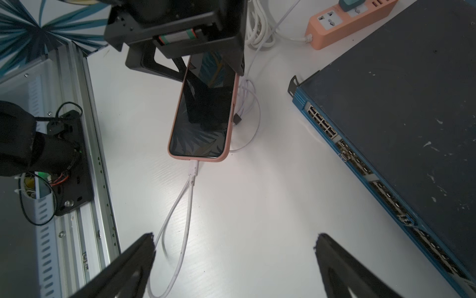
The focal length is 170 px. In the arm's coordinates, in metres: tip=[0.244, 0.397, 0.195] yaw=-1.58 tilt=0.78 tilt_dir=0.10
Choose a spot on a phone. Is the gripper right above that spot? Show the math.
Phone: pixel (200, 134)
Spot straight below the gripper: (246, 218)
Gap right in the picture ≈ -0.045 m
Gap up in the picture ≈ 0.086 m
Picture right, in the arm's axes = (cos(yaw), sin(yaw)) = (cos(-1.58), sin(-1.58)) = (-0.009, -1.000)
Picture up, in the arm's axes = (-sin(yaw), cos(yaw)) = (1.000, -0.009)
Move = gap right · picture right + gap up · picture up = -0.045 · (-0.009, -1.000) + 0.086 · (1.000, -0.009) = (0.086, 0.044) m
Goal = tip + move = (0.244, 0.397) + (0.086, 0.044) = (0.330, 0.441) m
Distance to move = √(0.086² + 0.044²) = 0.097 m
Lined up (within 0.02 m)? 0.097 ≥ 0.02, so no
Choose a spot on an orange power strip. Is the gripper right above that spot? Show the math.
Orange power strip: pixel (333, 24)
Spot straight below the gripper: (246, 218)
Gap right in the picture ≈ 0.163 m
Gap up in the picture ≈ 0.315 m
Picture right, in the arm's axes = (cos(yaw), sin(yaw)) = (cos(-1.58), sin(-1.58)) = (-0.009, -1.000)
Picture up, in the arm's axes = (-sin(yaw), cos(yaw)) = (1.000, -0.009)
Move = gap right · picture right + gap up · picture up = 0.163 · (-0.009, -1.000) + 0.315 · (1.000, -0.009) = (0.314, -0.166) m
Goal = tip + move = (0.244, 0.397) + (0.314, -0.166) = (0.558, 0.231) m
Distance to move = √(0.314² + (-0.166)²) = 0.355 m
Lined up (within 0.02 m)? 0.355 ≥ 0.02, so no
